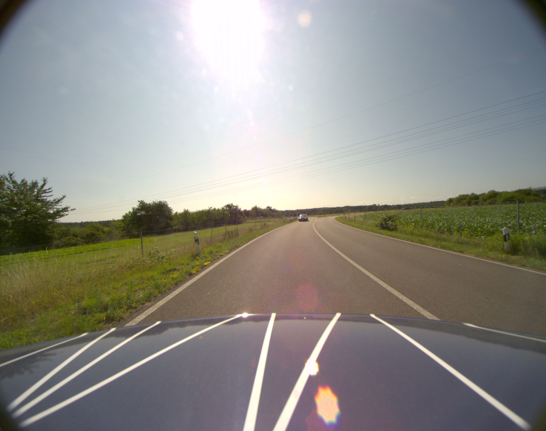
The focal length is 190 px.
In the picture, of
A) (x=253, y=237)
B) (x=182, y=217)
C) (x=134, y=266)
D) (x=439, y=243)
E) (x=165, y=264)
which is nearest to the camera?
(x=134, y=266)

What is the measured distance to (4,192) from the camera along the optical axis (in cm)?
1885

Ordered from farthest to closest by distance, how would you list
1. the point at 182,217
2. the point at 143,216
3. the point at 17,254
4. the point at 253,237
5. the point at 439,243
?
1. the point at 182,217
2. the point at 143,216
3. the point at 17,254
4. the point at 253,237
5. the point at 439,243

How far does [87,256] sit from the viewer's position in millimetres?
16673

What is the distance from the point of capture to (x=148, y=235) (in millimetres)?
36558

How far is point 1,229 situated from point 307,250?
27.0 m

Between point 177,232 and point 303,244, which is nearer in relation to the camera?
point 303,244

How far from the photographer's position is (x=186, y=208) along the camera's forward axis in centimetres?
4913

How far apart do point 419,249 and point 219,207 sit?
60618 millimetres

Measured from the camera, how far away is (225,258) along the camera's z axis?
7590mm

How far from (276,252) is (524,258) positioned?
8.27 meters

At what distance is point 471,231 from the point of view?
37.4 feet

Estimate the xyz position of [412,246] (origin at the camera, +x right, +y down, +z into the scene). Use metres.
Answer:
(6.85, 1.41, 9.50)

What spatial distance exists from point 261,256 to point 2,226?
87.1ft

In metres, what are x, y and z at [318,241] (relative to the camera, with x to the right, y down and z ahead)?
(2.63, 1.43, 11.33)

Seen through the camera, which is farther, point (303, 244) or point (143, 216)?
point (143, 216)

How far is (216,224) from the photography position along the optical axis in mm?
57821

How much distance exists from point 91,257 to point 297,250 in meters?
18.4

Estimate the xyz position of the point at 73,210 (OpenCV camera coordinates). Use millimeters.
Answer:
(-26375, -952, 25235)

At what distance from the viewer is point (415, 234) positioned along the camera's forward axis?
1205 centimetres

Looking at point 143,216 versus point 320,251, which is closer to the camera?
point 320,251

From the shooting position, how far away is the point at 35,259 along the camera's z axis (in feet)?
51.0

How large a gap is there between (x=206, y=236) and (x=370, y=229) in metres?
22.9
